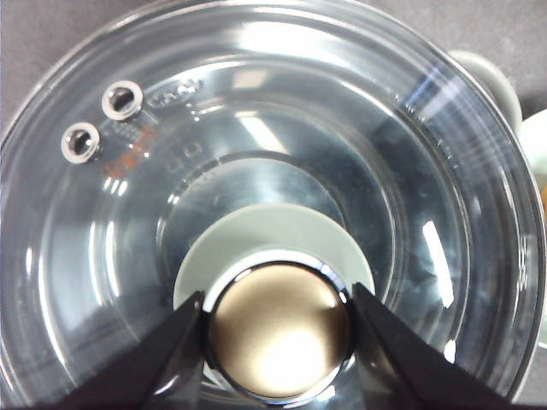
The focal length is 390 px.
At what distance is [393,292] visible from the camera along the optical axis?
24.8 centimetres

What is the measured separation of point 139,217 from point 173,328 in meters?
0.156

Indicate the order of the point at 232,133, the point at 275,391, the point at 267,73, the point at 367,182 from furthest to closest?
the point at 367,182, the point at 232,133, the point at 267,73, the point at 275,391

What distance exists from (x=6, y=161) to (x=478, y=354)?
225 millimetres

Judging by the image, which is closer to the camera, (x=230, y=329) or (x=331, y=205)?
(x=230, y=329)

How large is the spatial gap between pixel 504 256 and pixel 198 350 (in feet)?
0.503

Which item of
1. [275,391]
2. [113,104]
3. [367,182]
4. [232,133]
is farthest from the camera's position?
[367,182]

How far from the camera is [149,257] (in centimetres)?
24.4

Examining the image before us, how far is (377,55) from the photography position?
0.573 feet

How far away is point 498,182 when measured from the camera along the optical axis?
176mm

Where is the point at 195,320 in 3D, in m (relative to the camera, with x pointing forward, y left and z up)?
(0.097, 0.022, -0.029)

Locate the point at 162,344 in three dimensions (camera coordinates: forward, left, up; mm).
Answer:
(87, 27, -31)

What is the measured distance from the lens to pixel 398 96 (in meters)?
0.184

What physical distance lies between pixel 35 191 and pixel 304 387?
14.3cm

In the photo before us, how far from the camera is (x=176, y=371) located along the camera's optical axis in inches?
3.06

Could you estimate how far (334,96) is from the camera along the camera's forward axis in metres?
0.201

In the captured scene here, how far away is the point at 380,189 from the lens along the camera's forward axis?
0.829 feet

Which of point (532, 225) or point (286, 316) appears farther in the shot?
point (532, 225)

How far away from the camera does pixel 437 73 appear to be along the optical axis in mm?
172

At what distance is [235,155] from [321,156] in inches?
2.22

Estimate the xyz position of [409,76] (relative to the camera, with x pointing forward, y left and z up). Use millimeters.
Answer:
(176, -57, 58)

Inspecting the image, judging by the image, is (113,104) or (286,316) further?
(113,104)

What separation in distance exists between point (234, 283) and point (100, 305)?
0.144 meters
